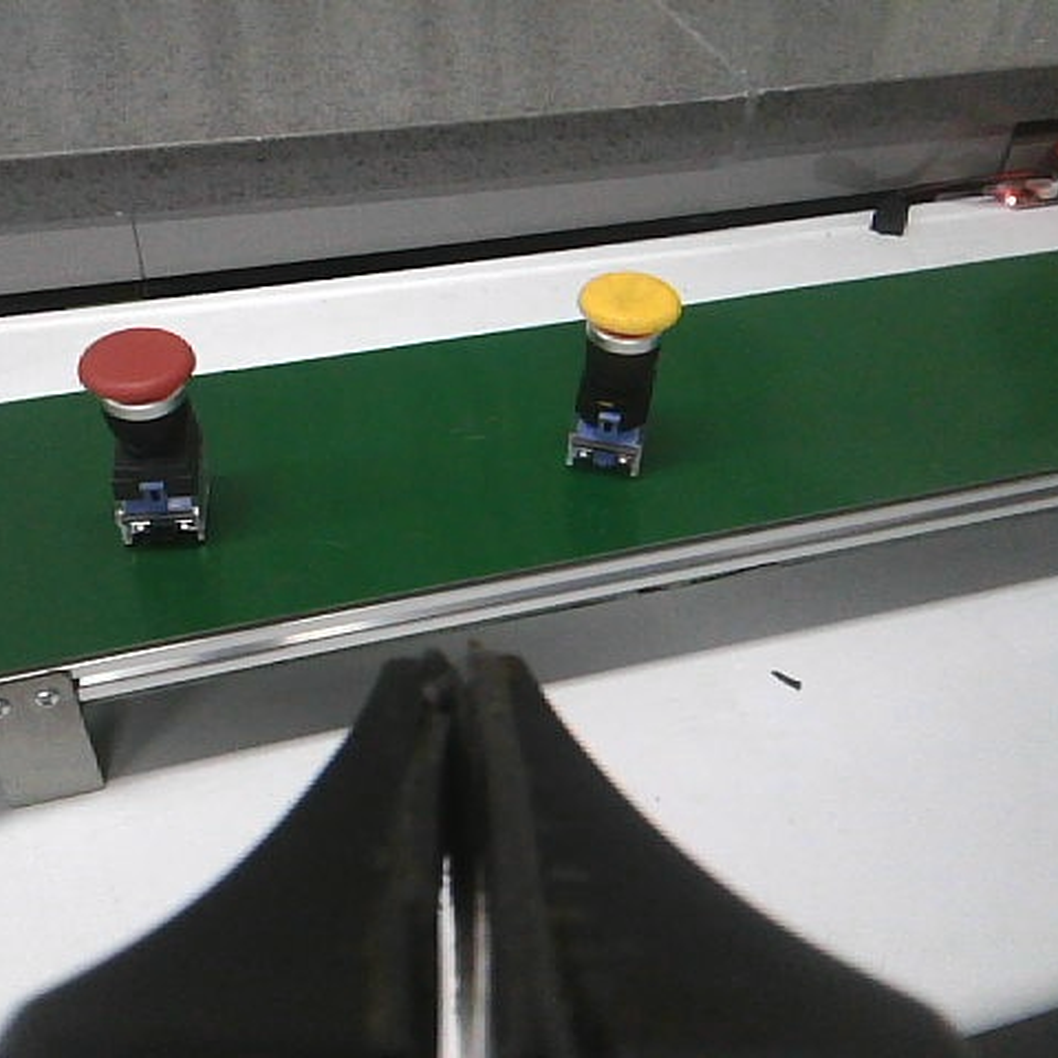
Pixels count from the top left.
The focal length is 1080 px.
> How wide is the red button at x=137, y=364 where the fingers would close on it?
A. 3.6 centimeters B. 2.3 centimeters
A
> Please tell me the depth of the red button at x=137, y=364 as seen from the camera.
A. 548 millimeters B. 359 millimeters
B
